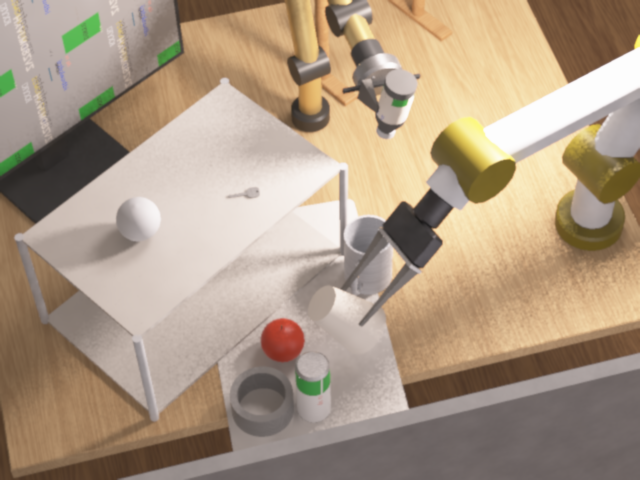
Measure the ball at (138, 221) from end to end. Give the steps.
Physical span ≈ 6.4 cm
Edge pixels: (138, 197), (138, 240)
Span in pixels = 240 − 197 = 43 px
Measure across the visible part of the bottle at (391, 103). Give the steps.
Physical span ≈ 4.6 cm
Edge pixels: (379, 99), (408, 109)
Span in pixels = √((408 − 379)² + (109 − 99)²) = 31 px
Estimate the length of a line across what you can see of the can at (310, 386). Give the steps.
Physical span ≈ 5.2 cm
Edge pixels: (296, 387), (330, 386)
Span in pixels = √((330 − 296)² + (387 − 386)²) = 34 px
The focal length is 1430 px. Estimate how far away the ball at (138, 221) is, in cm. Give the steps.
Distance = focal length × physical span / span in pixels = 1430 × 6.4 / 43 = 212.8 cm
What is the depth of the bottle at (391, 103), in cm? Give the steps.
Distance = focal length × physical span / span in pixels = 1430 × 4.6 / 31 = 212.2 cm
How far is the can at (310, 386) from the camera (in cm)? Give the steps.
Distance = focal length × physical span / span in pixels = 1430 × 5.2 / 34 = 218.7 cm
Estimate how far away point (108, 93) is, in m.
2.530
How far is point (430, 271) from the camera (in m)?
2.418
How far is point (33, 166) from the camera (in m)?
2.556
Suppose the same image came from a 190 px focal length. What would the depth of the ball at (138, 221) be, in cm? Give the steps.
Distance = focal length × physical span / span in pixels = 190 × 6.4 / 43 = 28.3 cm
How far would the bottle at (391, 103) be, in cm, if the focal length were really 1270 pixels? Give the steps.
Distance = focal length × physical span / span in pixels = 1270 × 4.6 / 31 = 188.5 cm
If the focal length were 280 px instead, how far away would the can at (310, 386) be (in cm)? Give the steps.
Distance = focal length × physical span / span in pixels = 280 × 5.2 / 34 = 42.8 cm
